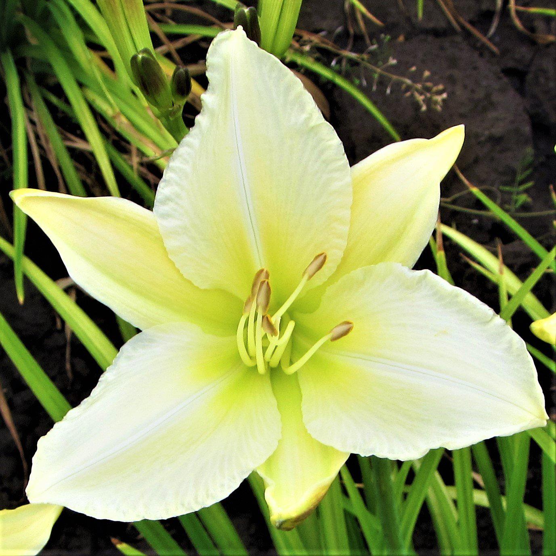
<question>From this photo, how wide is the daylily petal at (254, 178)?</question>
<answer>Something like 0.048 m.</answer>
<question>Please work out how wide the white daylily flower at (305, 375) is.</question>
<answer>Maybe 0.137 m.</answer>
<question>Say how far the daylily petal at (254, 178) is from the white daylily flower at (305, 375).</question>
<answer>About 0.057 m, straight-line.</answer>
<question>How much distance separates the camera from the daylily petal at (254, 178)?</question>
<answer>It's about 0.210 m away.</answer>
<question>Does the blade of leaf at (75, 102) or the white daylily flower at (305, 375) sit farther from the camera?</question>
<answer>The blade of leaf is more distant.</answer>
